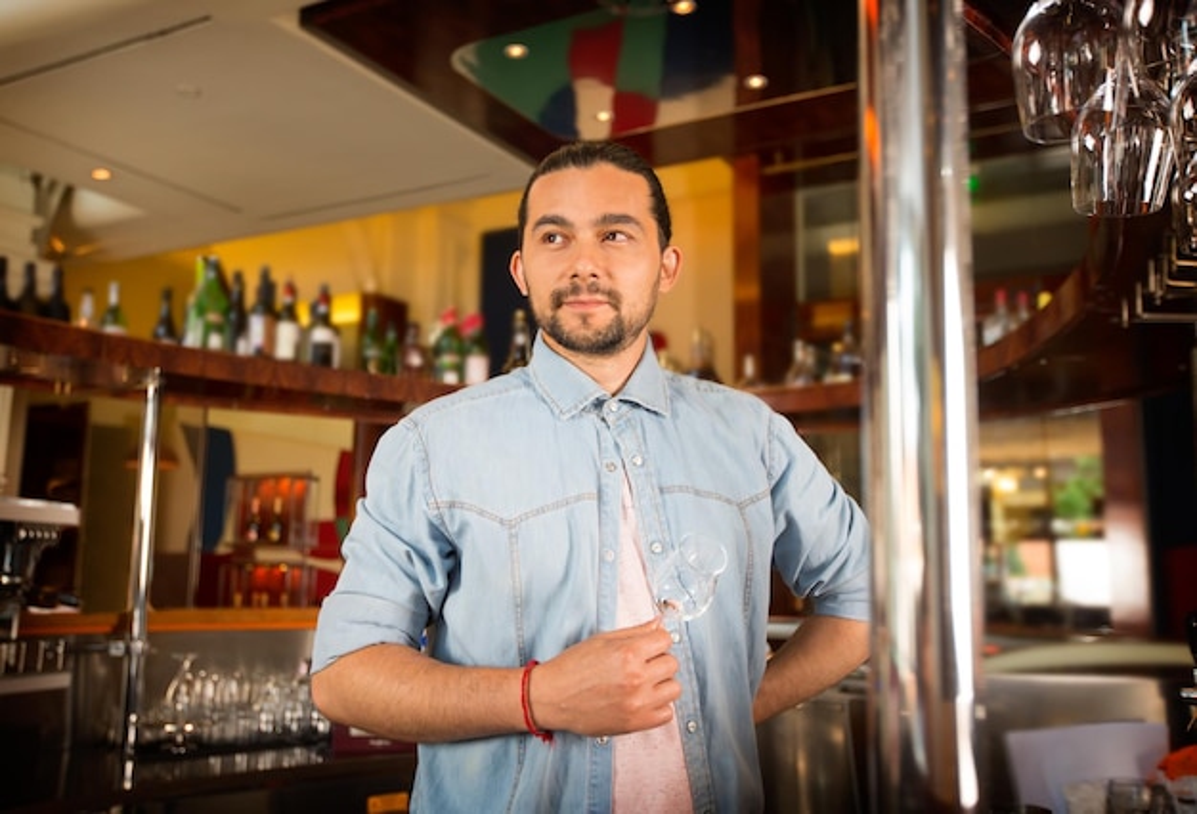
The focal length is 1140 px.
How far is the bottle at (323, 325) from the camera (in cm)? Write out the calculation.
Endpoints: (324, 285), (323, 367)
Real span ≈ 29.3 cm
Span in the image = sqrt((324 - 323)^2 + (367 - 285)^2) = 82 px
Distance from the camera = focal length * real span / span in the image = 1140 * 29.3 / 82 = 407.3 cm
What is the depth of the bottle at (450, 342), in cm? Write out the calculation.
Endpoints: (450, 307), (450, 385)
Real span ≈ 28.0 cm
Span in the image = 385 - 307 = 78 px
Distance from the camera = focal length * real span / span in the image = 1140 * 28.0 / 78 = 409.2 cm
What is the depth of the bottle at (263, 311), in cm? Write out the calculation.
Endpoints: (265, 265), (259, 355)
Real span ≈ 32.0 cm
Span in the image = sqrt((265 - 259)^2 + (355 - 265)^2) = 90 px
Distance from the camera = focal length * real span / span in the image = 1140 * 32.0 / 90 = 405.3 cm
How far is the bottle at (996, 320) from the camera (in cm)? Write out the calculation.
Endpoints: (996, 289), (996, 341)
Real span ≈ 15.9 cm
Span in the image = 341 - 289 = 52 px
Distance from the camera = focal length * real span / span in the image = 1140 * 15.9 / 52 = 348.6 cm
